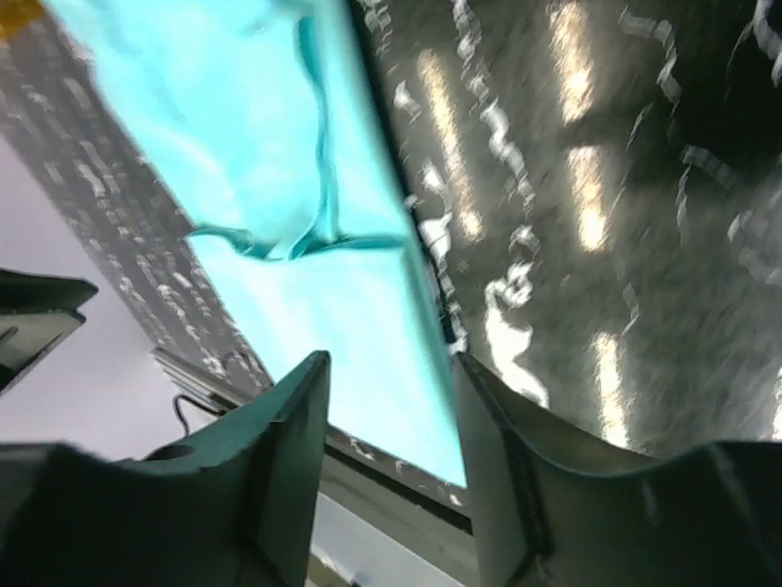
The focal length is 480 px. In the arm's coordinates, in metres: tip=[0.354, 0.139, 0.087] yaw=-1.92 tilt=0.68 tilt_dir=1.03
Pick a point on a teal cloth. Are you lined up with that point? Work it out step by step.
Teal cloth: at (242, 98)
Spot straight below the gripper: (513, 241)
Error right in the image ≈ -0.148 m
Error up in the image ≈ 0.028 m
Image right, in the arm's axes = (cos(yaw), sin(yaw)) = (cos(-1.92), sin(-1.92)) = (-0.342, -0.940)
Image up, in the arm's axes = (-sin(yaw), cos(yaw)) = (0.940, -0.342)
Move = error right * image right + error up * image up = -0.148 * (-0.342, -0.940) + 0.028 * (0.940, -0.342) = (0.077, 0.130) m
Goal = tip + move = (0.354, 0.139) + (0.077, 0.130) = (0.431, 0.269) m
Distance to move = sqrt(0.077^2 + 0.130^2) = 0.151 m
Lined up (within 0.02 m)? 0.151 >= 0.02, so no
